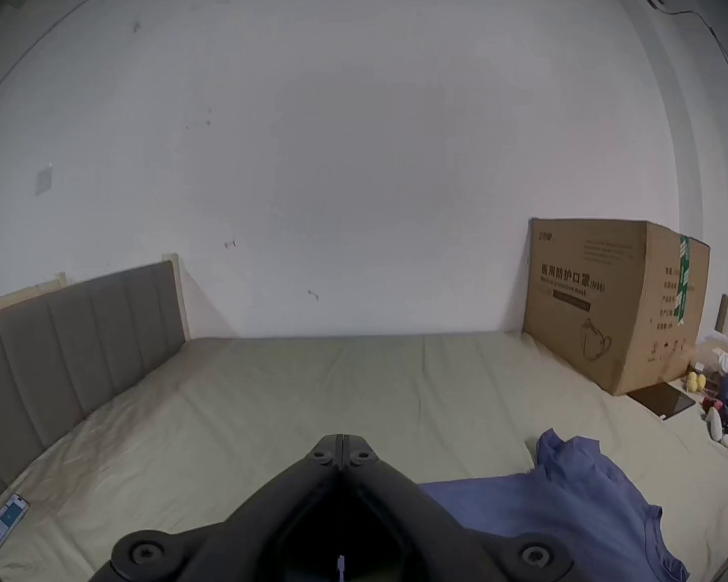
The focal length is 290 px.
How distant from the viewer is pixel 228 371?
79.2 centimetres

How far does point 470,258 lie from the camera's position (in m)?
1.105

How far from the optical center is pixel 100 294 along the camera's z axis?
1.923ft

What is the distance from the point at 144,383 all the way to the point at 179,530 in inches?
23.33

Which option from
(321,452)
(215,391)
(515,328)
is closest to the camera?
(321,452)

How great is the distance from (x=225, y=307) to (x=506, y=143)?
1.376 meters

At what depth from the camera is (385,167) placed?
1.021m

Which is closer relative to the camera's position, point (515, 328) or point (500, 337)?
point (500, 337)

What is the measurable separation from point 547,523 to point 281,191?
1.197m

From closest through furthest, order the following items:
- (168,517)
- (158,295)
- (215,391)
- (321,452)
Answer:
1. (321,452)
2. (168,517)
3. (215,391)
4. (158,295)

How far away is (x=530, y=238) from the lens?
3.599 ft

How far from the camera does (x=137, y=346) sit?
72.9 centimetres

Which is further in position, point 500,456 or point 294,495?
point 500,456

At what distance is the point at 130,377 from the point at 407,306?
1.045 metres

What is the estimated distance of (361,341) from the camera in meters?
1.050

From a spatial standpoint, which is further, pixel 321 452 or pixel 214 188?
pixel 214 188

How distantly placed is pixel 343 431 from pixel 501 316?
0.916 metres

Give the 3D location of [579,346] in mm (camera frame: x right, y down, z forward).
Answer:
(733, 170, 776)

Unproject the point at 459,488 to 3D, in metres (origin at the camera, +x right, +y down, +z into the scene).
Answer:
(0.162, 0.316, 0.373)

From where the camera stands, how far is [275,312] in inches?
43.72

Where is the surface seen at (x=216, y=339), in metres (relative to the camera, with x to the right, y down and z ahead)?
(-0.611, 0.197, 1.065)

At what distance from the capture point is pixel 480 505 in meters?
0.326

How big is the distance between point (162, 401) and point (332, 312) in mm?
700
